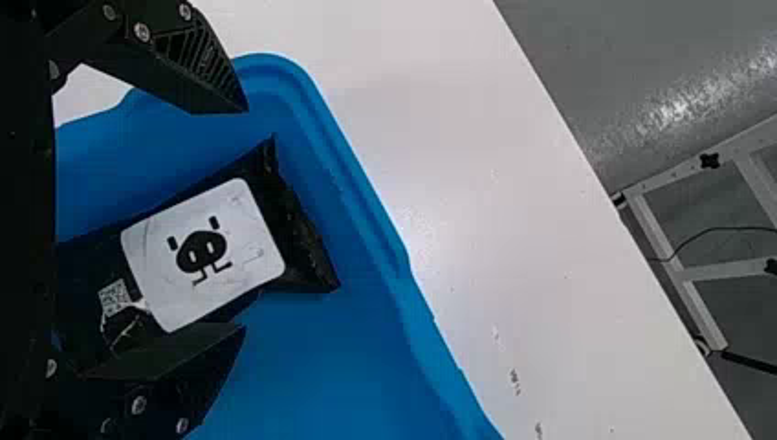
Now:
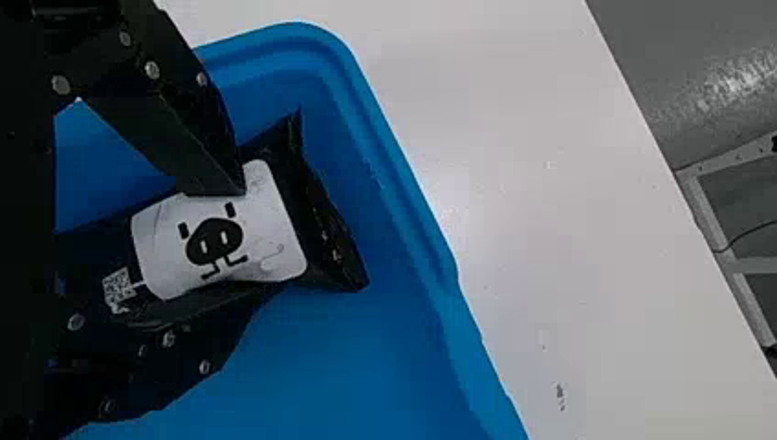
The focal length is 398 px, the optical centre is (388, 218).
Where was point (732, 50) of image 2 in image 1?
[662, 82]
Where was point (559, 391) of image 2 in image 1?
[514, 376]
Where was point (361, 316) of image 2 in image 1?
[330, 317]
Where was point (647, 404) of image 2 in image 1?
[593, 386]
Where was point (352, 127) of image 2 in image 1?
[315, 142]
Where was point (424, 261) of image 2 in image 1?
[382, 255]
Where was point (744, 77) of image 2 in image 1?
[675, 105]
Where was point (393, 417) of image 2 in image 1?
[363, 411]
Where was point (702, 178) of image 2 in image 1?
[647, 195]
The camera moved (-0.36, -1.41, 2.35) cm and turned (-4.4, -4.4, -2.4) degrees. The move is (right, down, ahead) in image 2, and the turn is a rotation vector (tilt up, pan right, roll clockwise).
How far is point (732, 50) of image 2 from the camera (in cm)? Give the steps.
Same point in image 1: (662, 82)
Lens distortion: small
Without the rotation = (662, 82) rotated by (4.4, 4.4, 2.4) degrees = (726, 51)
Disparity in x = 726 - 732 = -6 px, too small to triangulate
Depth by eye ≈ 129.9 cm
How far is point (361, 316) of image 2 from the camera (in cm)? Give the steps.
Same point in image 1: (330, 317)
Lens distortion: small
Without the rotation = (330, 317) rotated by (4.4, 4.4, 2.4) degrees = (358, 283)
Disparity in y = 283 - 316 = -33 px
Pixels from centre = 283 - 218 = 65 px
Depth = (focal length * move down - pixels from centre * move ahead) / disparity = (398 * (-1.41) - 65 * 2.35) / (-33) = (-561.18 - 152.75) / (-33) = -713.93 / (-33) = 21.6 cm
